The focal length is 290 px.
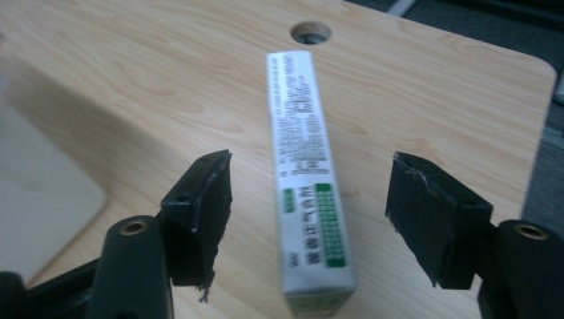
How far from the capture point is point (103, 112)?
289 mm

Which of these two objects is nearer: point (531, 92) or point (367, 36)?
point (531, 92)

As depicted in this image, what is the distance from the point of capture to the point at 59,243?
0.671 feet

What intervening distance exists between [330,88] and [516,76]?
0.19m

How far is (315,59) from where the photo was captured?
32.2cm

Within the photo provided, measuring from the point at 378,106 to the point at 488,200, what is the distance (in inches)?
4.72

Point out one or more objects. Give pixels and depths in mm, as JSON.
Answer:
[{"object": "box", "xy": [306, 180], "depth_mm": 130}]

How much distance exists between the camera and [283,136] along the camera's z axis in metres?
0.14

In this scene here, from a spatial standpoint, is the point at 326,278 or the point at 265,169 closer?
the point at 326,278

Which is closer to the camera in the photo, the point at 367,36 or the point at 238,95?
the point at 238,95

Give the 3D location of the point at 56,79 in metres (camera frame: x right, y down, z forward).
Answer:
(-0.251, -0.089, 0.320)

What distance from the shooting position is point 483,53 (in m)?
0.32

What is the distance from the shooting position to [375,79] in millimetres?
300

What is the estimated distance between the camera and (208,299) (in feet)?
0.62

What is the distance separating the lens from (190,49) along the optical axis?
1.115ft

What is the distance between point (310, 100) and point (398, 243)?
124 mm

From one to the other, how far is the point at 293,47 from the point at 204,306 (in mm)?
277

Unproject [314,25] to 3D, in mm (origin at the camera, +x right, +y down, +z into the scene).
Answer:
(42, -168, 363)
